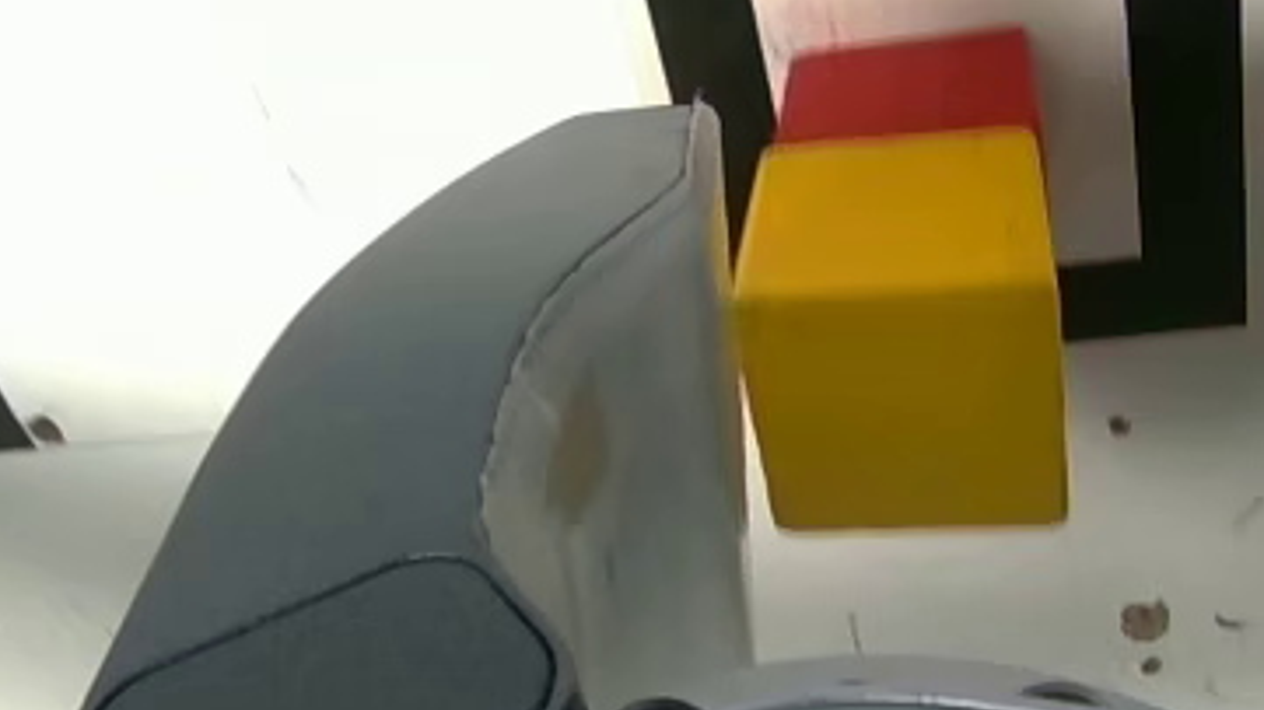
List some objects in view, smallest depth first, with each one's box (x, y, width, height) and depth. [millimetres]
- yellow cube: [735, 129, 333, 403]; 176 mm
- red cube: [774, 28, 269, 119]; 219 mm

